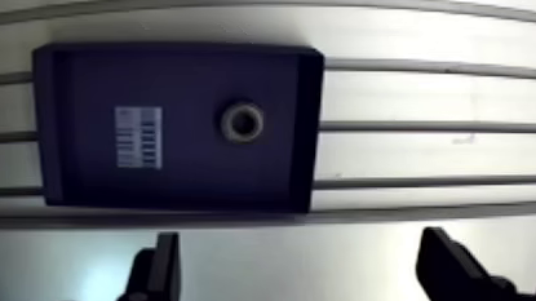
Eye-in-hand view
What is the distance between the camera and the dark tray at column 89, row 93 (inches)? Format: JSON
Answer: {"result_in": 14.5}
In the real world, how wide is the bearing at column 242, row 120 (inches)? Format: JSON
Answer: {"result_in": 1.3}
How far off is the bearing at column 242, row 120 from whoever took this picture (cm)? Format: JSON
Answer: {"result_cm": 37.6}
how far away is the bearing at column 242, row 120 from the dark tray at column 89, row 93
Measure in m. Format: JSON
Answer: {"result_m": 0.119}
